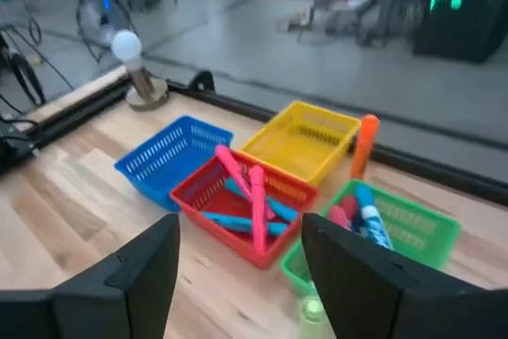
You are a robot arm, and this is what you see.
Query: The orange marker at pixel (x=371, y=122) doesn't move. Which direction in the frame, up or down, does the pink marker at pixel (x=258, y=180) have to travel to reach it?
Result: up
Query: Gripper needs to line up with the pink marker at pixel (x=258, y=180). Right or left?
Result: right
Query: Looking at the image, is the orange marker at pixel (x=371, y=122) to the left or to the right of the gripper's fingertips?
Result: right
